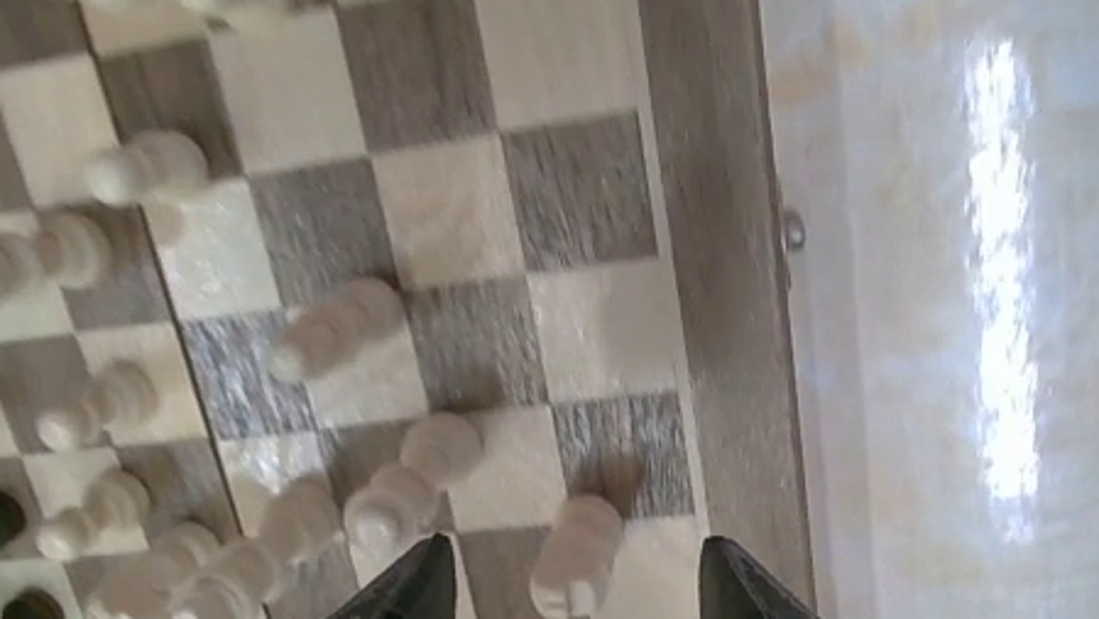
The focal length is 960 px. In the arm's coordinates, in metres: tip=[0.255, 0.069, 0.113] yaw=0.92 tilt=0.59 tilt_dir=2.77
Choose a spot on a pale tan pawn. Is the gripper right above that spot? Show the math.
Pale tan pawn: pixel (67, 253)
Spot straight below the gripper: (643, 415)
Error right in the picture ~ -0.129 m
Error up in the picture ~ 0.035 m
Picture right, in the arm's axes = (cos(yaw), sin(yaw)) = (cos(0.92), sin(0.92)) = (0.606, 0.796)
Picture up, in the arm's axes = (-sin(yaw), cos(yaw)) = (-0.796, 0.606)
Move = error right * picture right + error up * picture up = -0.129 * (0.606, 0.796) + 0.035 * (-0.796, 0.606) = (-0.106, -0.081) m
New position = tip + move = (0.255, 0.069) + (-0.106, -0.081) = (0.149, -0.012) m
Length of the move = sqrt((-0.106)**2 + (-0.081)**2) = 0.133 m
Lined up (within 0.02 m)? 0.133 >= 0.02, so no
